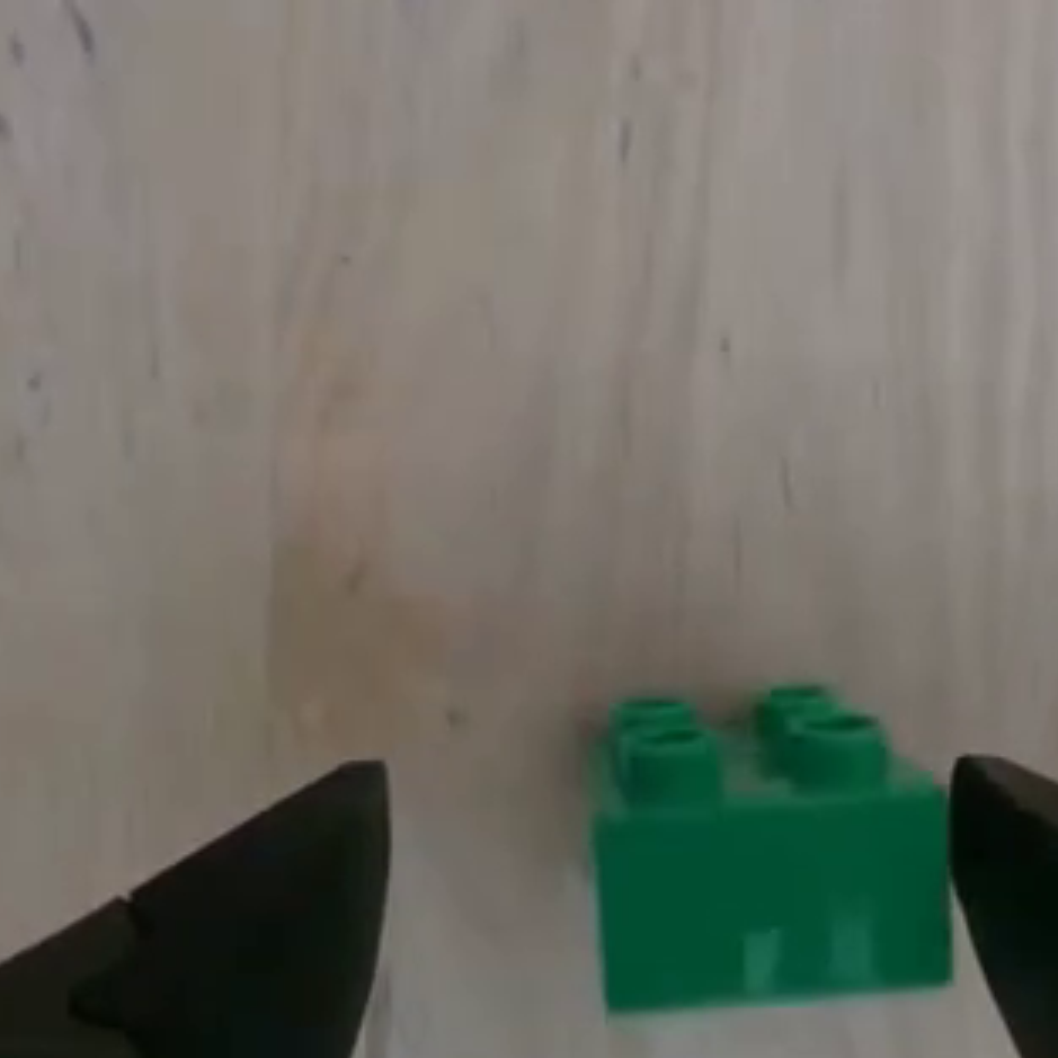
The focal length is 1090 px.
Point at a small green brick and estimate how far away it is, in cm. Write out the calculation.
Position in the image: (768, 826)
Edges: (596, 858), (943, 832)
Apparent size = √((943 - 596)² + (858 - 832)²) = 348 px
True size ≈ 3.1 cm
Depth = focal length · true size / apparent size = 1090 · 3.1 / 348 = 9.7 cm
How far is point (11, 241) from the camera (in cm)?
11.9
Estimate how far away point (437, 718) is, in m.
0.13
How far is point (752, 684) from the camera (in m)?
0.13
